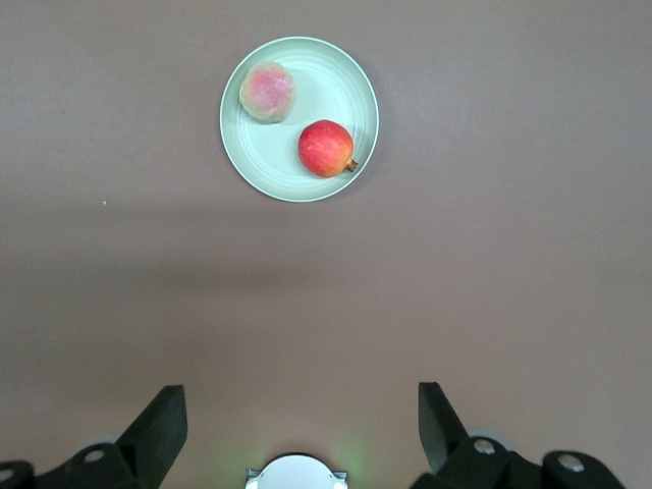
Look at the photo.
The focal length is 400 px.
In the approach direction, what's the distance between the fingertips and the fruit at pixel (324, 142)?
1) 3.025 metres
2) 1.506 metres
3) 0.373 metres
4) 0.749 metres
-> 3
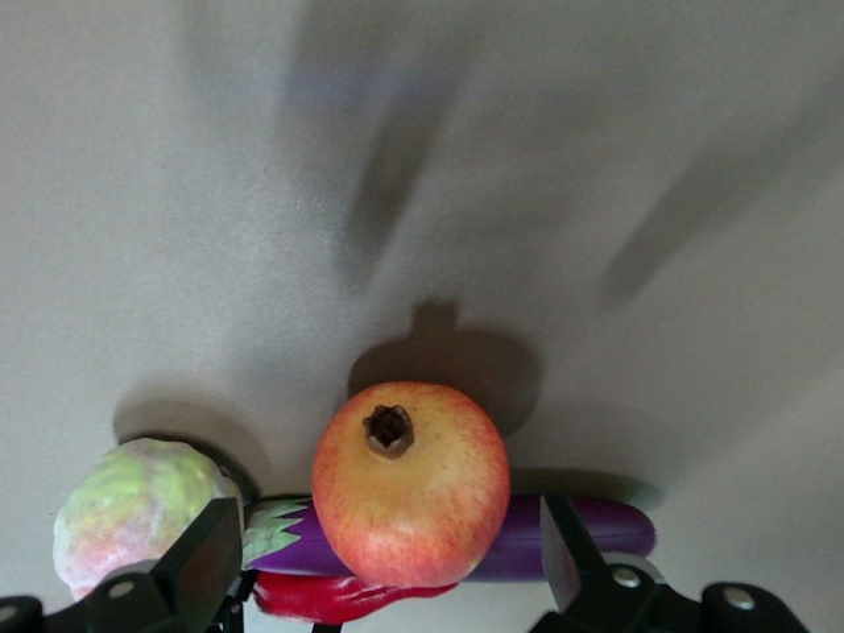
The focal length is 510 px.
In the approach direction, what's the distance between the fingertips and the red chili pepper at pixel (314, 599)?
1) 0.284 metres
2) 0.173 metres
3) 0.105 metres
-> 3
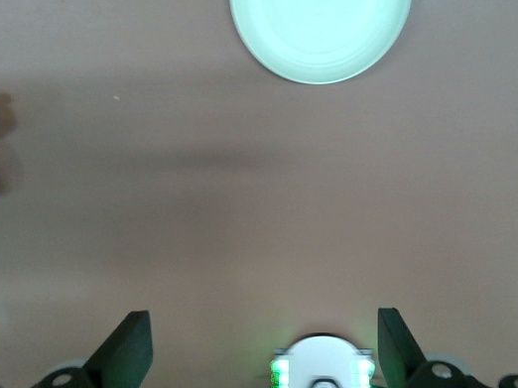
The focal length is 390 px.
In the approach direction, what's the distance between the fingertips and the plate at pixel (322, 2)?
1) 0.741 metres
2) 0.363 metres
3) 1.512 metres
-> 2
